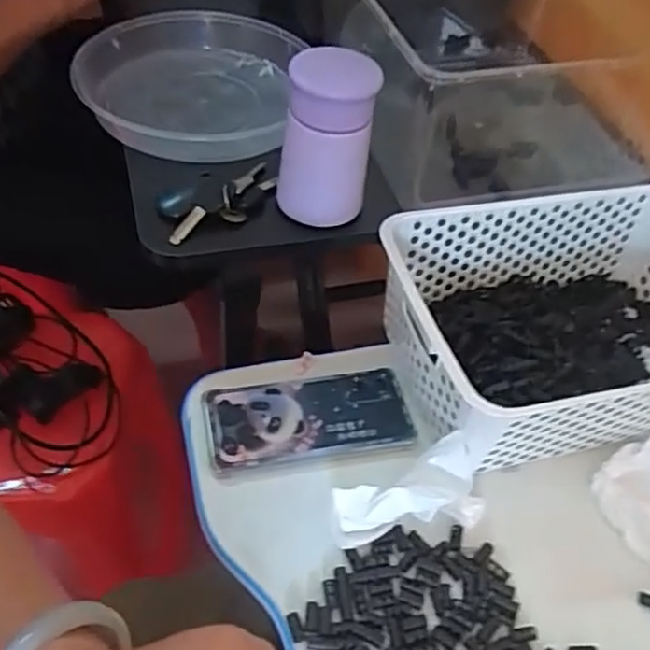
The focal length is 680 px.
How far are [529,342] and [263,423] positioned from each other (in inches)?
9.13

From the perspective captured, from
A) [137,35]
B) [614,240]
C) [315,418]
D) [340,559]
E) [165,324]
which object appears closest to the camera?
[340,559]

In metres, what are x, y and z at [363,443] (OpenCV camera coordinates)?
(0.031, 0.094, 0.549)

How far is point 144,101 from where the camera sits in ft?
2.267

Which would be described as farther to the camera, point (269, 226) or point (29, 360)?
point (29, 360)

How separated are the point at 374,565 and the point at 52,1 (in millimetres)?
686

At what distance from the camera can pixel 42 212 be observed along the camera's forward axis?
0.916m

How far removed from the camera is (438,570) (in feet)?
1.609

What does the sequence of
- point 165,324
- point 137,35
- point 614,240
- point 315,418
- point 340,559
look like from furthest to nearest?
point 165,324 → point 137,35 → point 614,240 → point 315,418 → point 340,559

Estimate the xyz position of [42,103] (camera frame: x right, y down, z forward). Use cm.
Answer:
(-34.7, -27.3, 83.3)

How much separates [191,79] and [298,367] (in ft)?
1.146

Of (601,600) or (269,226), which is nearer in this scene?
(601,600)

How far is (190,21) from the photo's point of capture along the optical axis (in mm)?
772

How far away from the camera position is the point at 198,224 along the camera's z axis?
1.861 feet

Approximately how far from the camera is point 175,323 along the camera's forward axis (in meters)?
1.388

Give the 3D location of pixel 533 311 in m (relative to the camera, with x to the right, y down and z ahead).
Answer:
(0.187, -0.012, 0.619)

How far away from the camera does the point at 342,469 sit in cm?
54.3

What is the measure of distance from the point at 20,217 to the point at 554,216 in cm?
68.1

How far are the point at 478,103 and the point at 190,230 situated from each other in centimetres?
41.9

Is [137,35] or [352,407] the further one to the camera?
[137,35]

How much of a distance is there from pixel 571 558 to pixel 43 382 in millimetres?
576

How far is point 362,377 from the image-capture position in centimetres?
59.3

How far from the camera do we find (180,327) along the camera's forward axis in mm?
1390
